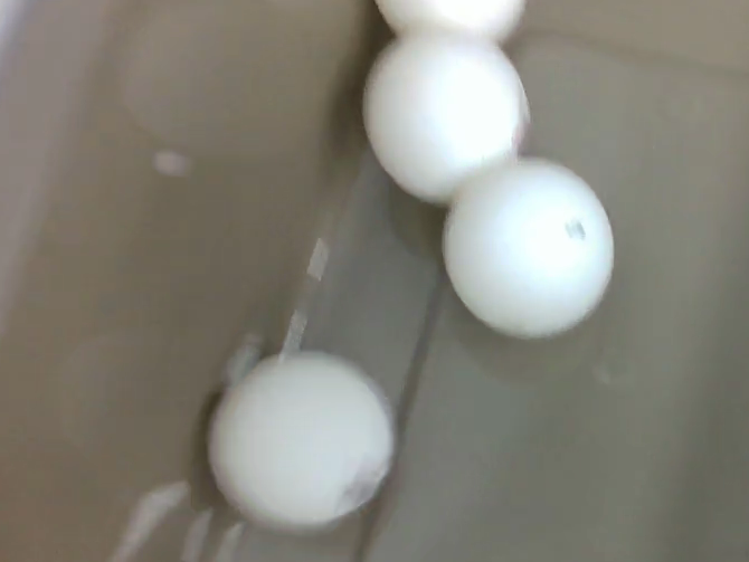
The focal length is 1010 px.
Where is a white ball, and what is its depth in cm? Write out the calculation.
Position in the image: (527, 224)
Endpoints: (507, 166), (552, 334)
Size in the image = √((552 − 507)² + (334 − 166)²) = 174 px
Real size ≈ 4.2 cm
Depth = focal length × real size / size in the image = 1010 × 4.2 / 174 = 24.4 cm
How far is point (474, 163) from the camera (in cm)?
24.4
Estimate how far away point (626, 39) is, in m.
0.286
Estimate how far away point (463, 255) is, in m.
0.239
